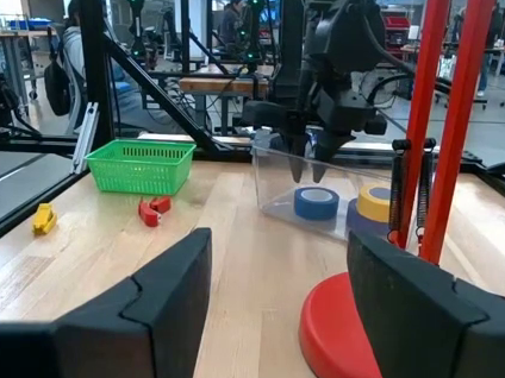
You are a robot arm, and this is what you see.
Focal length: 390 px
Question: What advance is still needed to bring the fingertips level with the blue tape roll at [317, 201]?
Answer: 35.1 centimeters

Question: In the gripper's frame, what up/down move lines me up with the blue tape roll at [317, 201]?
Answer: down: 14.1 centimeters

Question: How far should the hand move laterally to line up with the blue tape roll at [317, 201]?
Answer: right: 7.7 centimeters

